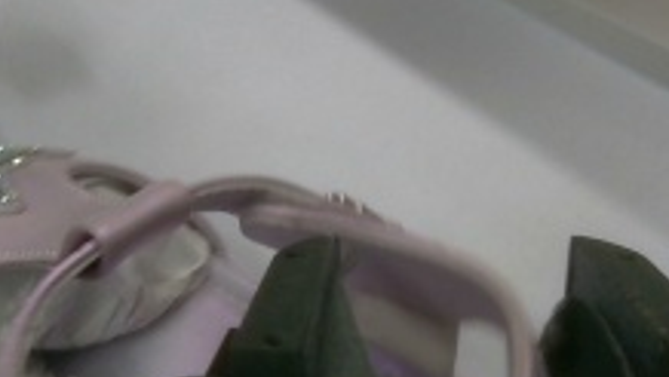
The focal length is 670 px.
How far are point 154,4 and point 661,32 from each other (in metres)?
0.183

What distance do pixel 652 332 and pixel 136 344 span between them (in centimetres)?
11.3

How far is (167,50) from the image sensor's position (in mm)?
247

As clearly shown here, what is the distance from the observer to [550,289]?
162 mm

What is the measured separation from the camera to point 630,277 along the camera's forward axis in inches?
3.21

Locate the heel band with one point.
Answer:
(520, 335)

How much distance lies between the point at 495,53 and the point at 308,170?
0.078 m

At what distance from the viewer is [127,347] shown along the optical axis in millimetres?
148

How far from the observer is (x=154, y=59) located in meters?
0.244

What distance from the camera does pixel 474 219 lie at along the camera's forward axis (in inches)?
7.09

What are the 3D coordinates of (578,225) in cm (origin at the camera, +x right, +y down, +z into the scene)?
(6.6, 1.0, 17.4)

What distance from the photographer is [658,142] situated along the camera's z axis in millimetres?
190

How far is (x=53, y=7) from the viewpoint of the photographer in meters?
0.273

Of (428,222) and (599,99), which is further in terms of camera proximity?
(599,99)

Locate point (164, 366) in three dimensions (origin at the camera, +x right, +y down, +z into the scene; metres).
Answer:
(-0.036, 0.039, 0.145)

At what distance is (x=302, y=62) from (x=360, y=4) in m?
0.038

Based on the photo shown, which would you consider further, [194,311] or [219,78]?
[219,78]

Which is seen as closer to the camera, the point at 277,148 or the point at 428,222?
the point at 428,222
